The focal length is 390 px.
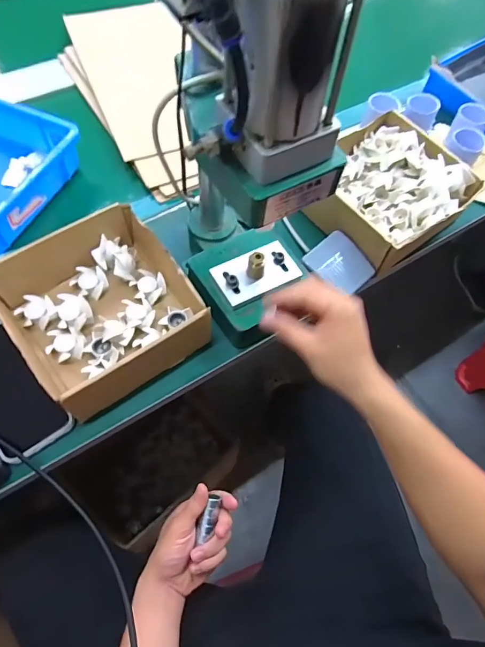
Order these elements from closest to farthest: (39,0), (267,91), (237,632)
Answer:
(267,91) < (237,632) < (39,0)

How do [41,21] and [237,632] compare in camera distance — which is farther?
[41,21]

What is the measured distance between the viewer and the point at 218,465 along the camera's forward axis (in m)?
1.065

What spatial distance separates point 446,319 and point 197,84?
4.547 feet

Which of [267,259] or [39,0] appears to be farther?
[39,0]

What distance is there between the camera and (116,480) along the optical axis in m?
1.033

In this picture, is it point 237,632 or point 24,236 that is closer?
point 237,632

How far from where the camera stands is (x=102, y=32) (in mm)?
770

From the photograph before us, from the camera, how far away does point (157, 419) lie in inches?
43.35

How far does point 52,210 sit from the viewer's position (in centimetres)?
62.1

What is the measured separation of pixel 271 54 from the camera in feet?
0.877

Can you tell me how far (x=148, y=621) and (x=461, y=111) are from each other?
84.1 centimetres

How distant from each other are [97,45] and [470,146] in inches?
25.30

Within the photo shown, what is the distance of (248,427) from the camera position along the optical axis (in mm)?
1148

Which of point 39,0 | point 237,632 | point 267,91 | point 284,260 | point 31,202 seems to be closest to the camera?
point 267,91

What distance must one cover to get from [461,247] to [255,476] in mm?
1041

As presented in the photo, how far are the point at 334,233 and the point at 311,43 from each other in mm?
310

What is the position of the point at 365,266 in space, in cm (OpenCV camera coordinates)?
(16.6, -6.8, 54.7)

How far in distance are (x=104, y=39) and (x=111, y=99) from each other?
0.139 meters

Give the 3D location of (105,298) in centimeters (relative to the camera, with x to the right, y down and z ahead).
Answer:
(-17.9, -2.5, 52.4)

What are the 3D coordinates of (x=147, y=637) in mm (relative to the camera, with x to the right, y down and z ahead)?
(-100, 332, 372)

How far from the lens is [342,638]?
37.5 centimetres

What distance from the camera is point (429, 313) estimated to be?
57.90 inches
